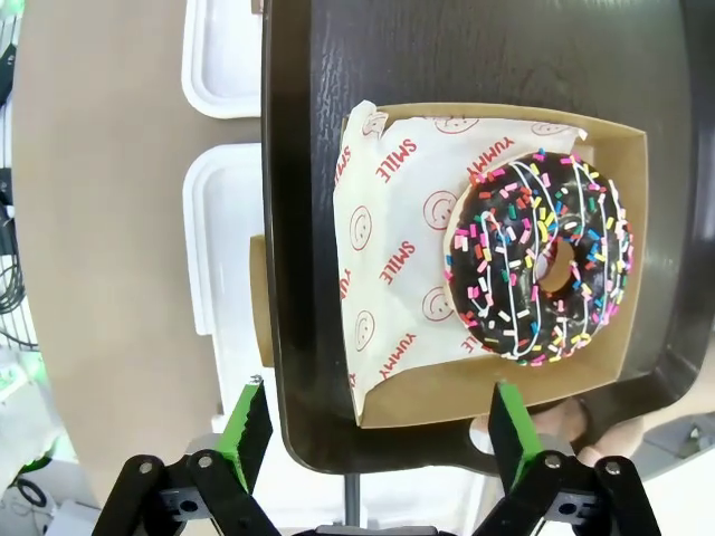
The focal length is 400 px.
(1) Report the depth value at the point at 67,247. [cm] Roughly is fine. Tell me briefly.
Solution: The point at 67,247 has a depth from the camera of 37 cm.
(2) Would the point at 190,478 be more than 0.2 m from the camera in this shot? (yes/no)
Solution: no
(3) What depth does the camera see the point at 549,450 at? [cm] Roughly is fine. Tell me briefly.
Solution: The estimated depth of the point at 549,450 from the camera is 10 cm.
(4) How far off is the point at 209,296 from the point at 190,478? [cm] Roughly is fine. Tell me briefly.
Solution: The point at 190,478 and the point at 209,296 are 29 cm apart.
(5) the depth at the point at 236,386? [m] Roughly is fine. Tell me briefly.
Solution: From where the picture was taken, the point at 236,386 is about 0.41 m away.
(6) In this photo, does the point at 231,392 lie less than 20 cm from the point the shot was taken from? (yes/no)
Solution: no
